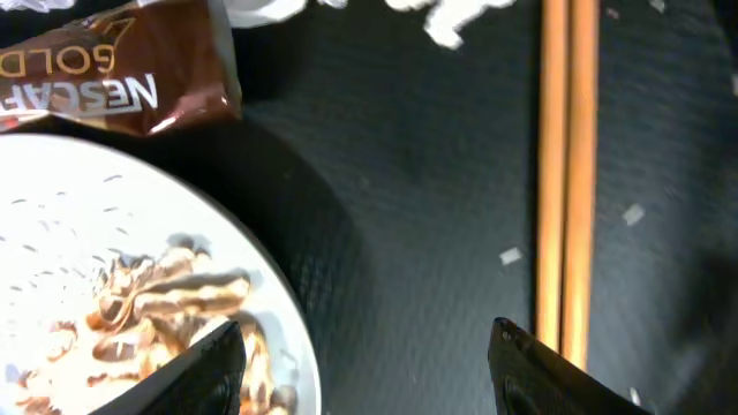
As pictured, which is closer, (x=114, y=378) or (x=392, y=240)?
(x=392, y=240)

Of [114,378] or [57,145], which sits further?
[114,378]

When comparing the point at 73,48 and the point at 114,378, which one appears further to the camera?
the point at 114,378

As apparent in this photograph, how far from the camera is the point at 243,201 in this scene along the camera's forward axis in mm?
144

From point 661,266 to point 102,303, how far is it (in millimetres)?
223

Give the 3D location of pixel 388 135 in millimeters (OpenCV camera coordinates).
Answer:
(6, -26, 132)

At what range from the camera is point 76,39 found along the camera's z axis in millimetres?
112

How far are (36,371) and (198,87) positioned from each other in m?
0.17

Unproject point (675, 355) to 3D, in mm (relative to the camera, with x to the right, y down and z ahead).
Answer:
(116, 56, 141)

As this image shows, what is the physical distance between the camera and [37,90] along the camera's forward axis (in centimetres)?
11.3

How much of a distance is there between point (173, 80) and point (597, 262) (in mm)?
156

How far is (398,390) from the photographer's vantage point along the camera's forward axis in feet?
0.52

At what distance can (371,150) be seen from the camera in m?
0.13

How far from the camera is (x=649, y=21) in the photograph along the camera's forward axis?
0.373ft

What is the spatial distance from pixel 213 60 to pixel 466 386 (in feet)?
0.50

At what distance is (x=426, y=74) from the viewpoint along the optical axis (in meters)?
0.13

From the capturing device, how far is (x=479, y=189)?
0.13 m

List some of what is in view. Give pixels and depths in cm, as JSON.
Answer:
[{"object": "chopsticks", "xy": [567, 173], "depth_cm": 12.6}, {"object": "snack wrapper", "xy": [104, 85], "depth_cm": 11.3}, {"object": "grey plate", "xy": [69, 231], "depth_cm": 15.4}]
